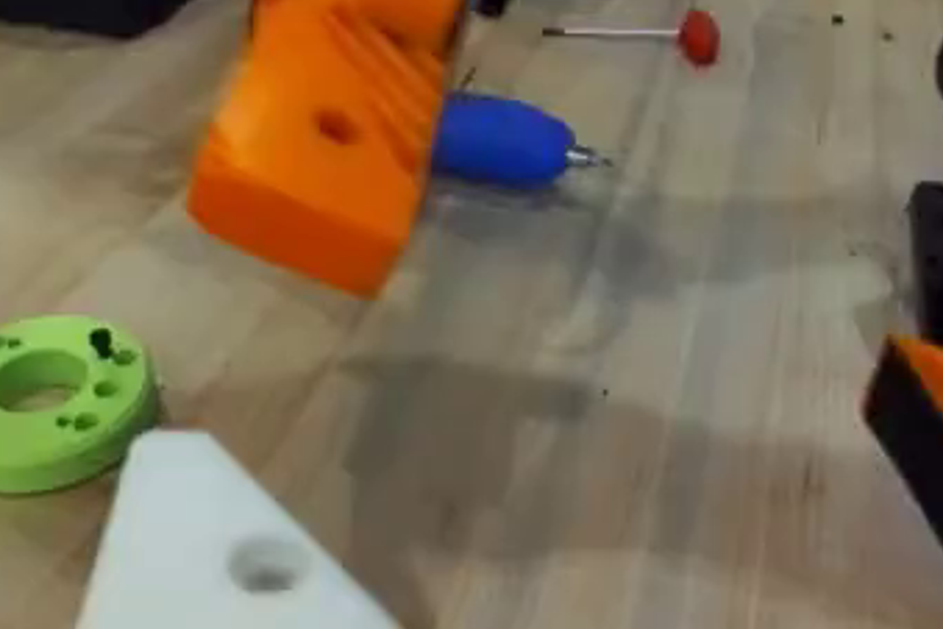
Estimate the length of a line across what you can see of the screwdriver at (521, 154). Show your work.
Actual size: about 4.3 cm
Endpoints: (515, 187), (531, 108)
Apparent size = sqrt((531 - 515)^2 + (187 - 108)^2) = 81 px
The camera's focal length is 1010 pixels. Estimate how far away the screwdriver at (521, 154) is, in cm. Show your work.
Distance from the camera = focal length * actual size / apparent size = 1010 * 4.3 / 81 = 53.6 cm
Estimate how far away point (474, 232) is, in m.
0.531
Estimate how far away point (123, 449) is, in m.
0.390
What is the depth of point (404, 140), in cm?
19.3
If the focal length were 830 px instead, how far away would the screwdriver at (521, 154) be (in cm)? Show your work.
Distance from the camera = focal length * actual size / apparent size = 830 * 4.3 / 81 = 44.1 cm
